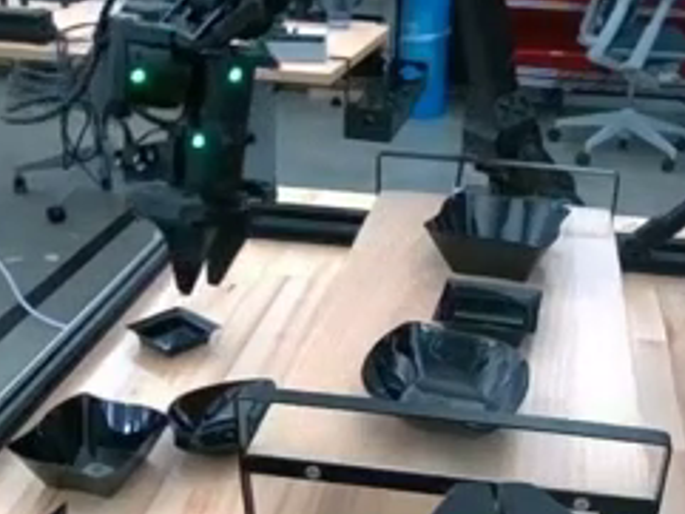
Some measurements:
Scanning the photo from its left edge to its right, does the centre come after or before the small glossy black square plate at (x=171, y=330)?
after
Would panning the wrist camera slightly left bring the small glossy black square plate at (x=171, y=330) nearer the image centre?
yes
